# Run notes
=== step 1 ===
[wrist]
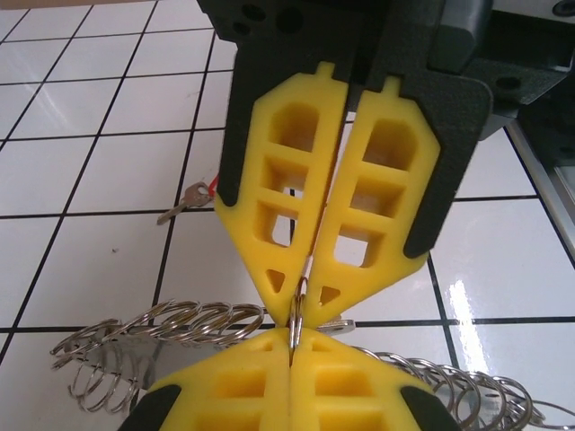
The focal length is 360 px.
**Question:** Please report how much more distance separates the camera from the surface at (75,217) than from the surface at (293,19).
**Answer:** 8.8 inches

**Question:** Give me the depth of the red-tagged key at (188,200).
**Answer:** 12.1 inches

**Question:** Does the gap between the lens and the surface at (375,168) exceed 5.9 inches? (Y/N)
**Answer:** N

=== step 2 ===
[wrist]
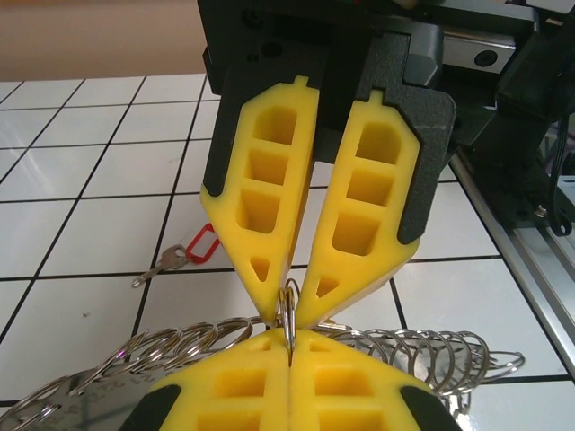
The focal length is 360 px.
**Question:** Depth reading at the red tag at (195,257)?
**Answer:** 12.1 inches

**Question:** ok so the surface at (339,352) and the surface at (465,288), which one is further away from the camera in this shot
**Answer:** The surface at (465,288)

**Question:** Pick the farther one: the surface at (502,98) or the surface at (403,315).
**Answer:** The surface at (502,98)

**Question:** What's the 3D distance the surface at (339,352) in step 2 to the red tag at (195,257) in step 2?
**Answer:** 9.8 inches

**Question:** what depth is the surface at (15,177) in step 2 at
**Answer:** 15.7 inches

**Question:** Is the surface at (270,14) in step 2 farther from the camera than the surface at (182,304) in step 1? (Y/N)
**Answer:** N

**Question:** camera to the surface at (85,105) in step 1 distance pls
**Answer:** 15.6 inches

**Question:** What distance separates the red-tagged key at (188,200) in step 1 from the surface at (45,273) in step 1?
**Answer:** 4.9 inches

